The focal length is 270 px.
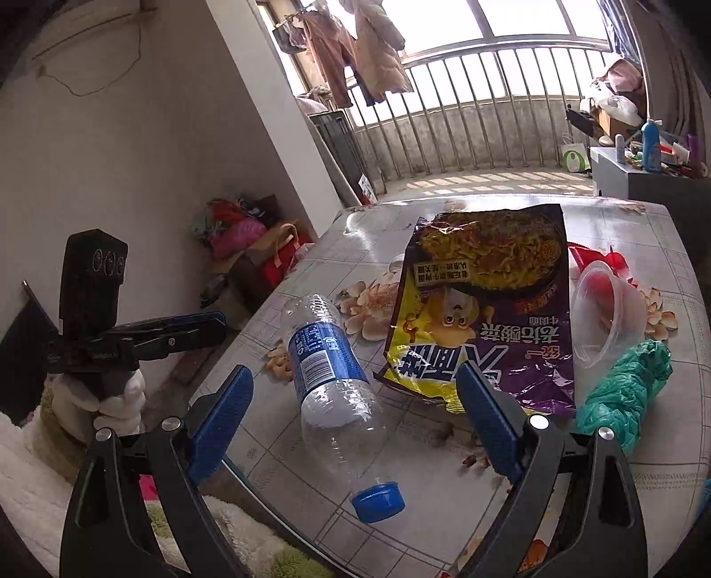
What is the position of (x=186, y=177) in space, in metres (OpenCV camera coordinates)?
(-0.970, -0.676, 1.269)

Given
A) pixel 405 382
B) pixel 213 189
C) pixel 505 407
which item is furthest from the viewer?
pixel 213 189

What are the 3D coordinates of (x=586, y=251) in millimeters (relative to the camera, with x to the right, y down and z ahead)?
(280, -50, 236)

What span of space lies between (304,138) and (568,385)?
1469 mm

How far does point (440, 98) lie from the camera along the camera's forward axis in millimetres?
1707

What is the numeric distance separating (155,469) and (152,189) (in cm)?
162.1

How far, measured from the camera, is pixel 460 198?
0.500 metres

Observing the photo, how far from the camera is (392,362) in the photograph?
23.3 centimetres

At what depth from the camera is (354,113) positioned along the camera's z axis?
2.140 metres

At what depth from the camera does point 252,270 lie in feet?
4.104

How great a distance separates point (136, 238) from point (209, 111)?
77.6cm

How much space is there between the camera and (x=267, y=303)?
46.5 centimetres

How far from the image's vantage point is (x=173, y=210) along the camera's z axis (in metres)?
1.251

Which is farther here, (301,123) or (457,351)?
(301,123)

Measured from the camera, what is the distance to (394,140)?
2172 mm

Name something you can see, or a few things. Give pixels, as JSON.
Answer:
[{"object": "table", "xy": [489, 511]}, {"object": "clear plastic cup", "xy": [606, 311]}, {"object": "green wad", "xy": [627, 391]}, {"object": "crushed clear bottle", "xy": [331, 369]}]

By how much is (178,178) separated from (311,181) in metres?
0.794
